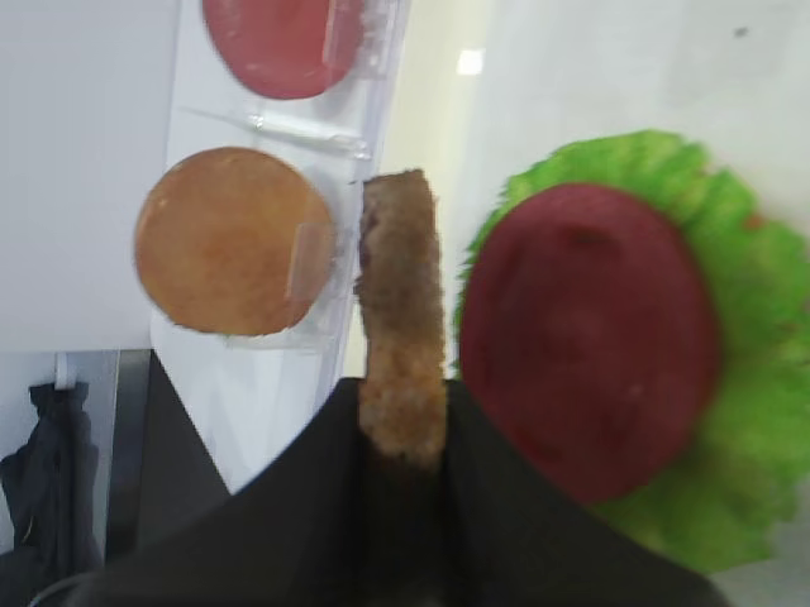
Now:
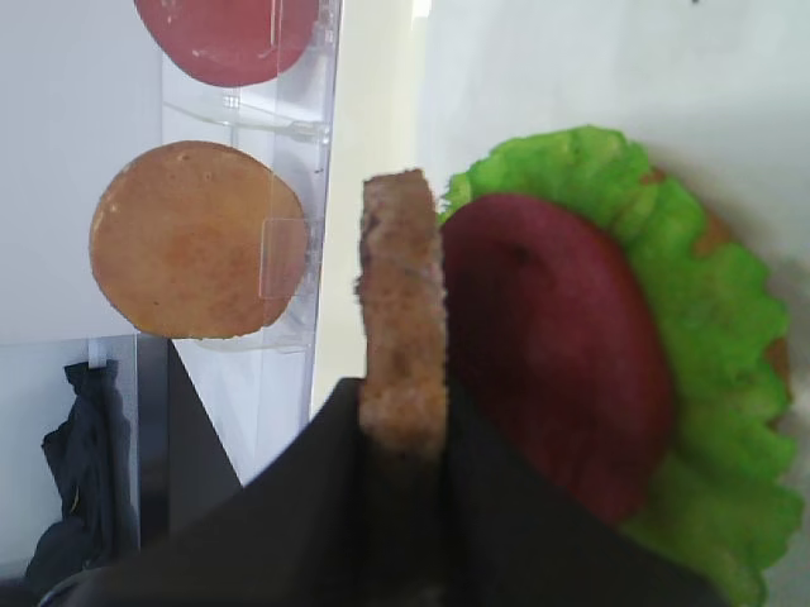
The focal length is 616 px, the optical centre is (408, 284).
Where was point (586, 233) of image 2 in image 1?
[650, 213]
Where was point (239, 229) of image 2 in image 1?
[275, 233]
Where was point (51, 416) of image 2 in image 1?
[11, 439]
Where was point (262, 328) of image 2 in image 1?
[285, 328]
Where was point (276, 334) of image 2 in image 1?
[296, 336]
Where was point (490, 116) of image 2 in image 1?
[538, 131]
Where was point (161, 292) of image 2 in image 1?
[197, 287]
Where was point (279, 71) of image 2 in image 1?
[326, 88]
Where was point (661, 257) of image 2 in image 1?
[715, 233]
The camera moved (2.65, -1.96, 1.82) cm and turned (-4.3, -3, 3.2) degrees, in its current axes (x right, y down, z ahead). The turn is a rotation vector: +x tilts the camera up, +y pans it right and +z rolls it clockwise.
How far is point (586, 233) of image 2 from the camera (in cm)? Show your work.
In image 1: (650, 213)
Lens distortion: small
Corrected for the turn = (650, 213) rotated by (4.3, 3, -3.2) degrees = (686, 149)
Parallax in x = 686 - 586 = 100 px
Pixels from centre = 686 - 408 = 278 px
Depth = (focal length · move right - pixels from centre · move ahead) / parallax = (616 · 2.65 - 278 · 1.82) / 100 = (1632.4 - 505.96) / 100 = 1126.44 / 100 = 11.3 cm
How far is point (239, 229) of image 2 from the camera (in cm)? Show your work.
In image 1: (275, 233)
Lens distortion: small
Corrected for the turn = (275, 233) rotated by (4.3, 3, -3.2) degrees = (304, 193)
Parallax in x = 304 - 239 = 65 px
Pixels from centre = 304 - 408 = -104 px
Depth = (focal length · move right - pixels from centre · move ahead) / parallax = (616 · 2.65 - (-104) · 1.82) / 65 = (1632.4 - (-189.28)) / 65 = 1821.68 / 65 = 28.0 cm
